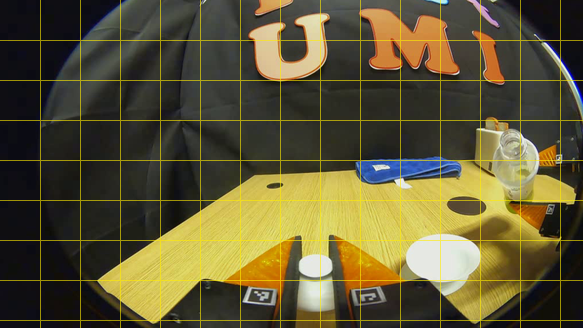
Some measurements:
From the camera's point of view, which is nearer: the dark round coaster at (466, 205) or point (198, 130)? the dark round coaster at (466, 205)
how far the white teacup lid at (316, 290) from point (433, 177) 57.1cm
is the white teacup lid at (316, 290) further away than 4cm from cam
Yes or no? yes
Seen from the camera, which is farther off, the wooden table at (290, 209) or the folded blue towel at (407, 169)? the folded blue towel
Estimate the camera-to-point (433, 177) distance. 45.2cm
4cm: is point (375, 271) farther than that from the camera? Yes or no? yes
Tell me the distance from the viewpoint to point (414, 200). 35.3cm
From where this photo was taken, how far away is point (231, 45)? 56.6cm
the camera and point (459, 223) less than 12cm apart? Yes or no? no
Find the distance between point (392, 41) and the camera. 43.2cm
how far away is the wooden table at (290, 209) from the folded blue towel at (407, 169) 39.4cm
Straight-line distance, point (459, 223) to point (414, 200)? 14.4cm
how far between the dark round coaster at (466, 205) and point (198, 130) 88.8cm
